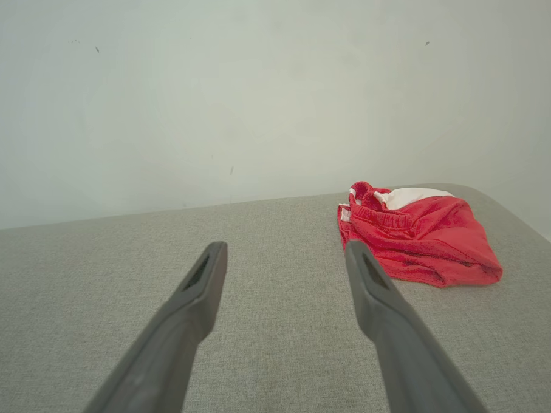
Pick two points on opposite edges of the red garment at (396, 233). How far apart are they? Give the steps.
True size ≈ 16.2 cm
Endpoints: (338, 224), (490, 248)
Size in pixels = √((490 - 338)² + (248 - 224)²) = 154 px
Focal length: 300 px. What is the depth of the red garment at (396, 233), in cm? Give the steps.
Distance from the camera = focal length · true size / size in pixels = 300 · 16.2 / 154 = 31.6 cm
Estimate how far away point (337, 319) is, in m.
0.26
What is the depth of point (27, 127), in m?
0.54
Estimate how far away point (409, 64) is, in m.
0.52
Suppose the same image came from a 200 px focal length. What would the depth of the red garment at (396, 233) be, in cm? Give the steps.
Distance from the camera = focal length · true size / size in pixels = 200 · 16.2 / 154 = 21.0 cm
